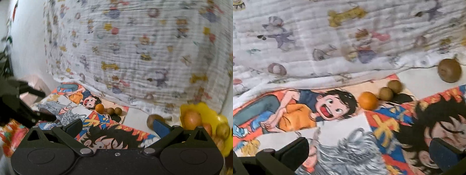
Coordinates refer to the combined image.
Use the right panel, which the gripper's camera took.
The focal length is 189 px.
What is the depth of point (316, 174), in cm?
24.9
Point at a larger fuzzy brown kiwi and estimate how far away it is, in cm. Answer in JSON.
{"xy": [449, 70], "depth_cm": 38.4}
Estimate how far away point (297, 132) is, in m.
0.310
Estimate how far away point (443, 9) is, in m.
0.369
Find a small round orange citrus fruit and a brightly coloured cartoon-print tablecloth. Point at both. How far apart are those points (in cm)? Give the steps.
Small round orange citrus fruit: pixel (368, 100), depth ~ 33.7 cm
Brightly coloured cartoon-print tablecloth: pixel (418, 120), depth ~ 32.2 cm
Difference across the image ~ 9.6 cm
Depth difference = 33.7 - 32.2 = 1.5 cm
Distance = sqrt(difference across the image**2 + depth difference**2) = sqrt(9.6**2 + 1.5**2) = 9.7 cm
